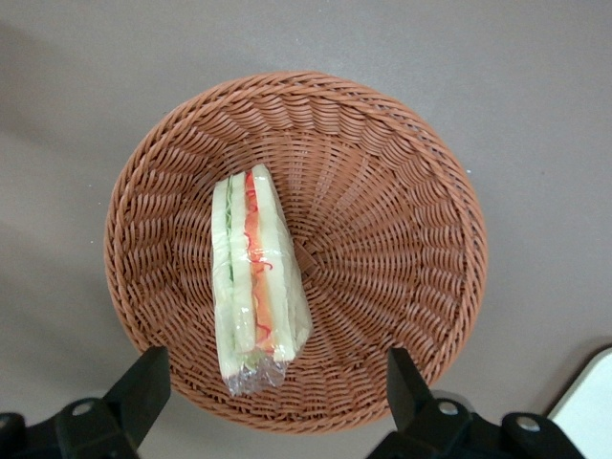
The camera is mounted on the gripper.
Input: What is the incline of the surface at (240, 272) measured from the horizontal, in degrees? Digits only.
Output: 45
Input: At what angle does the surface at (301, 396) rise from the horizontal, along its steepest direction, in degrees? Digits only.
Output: 57
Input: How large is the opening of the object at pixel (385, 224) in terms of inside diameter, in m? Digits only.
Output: 0.27
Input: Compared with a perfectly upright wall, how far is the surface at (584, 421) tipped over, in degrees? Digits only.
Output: 90
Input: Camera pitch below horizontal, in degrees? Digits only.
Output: 76
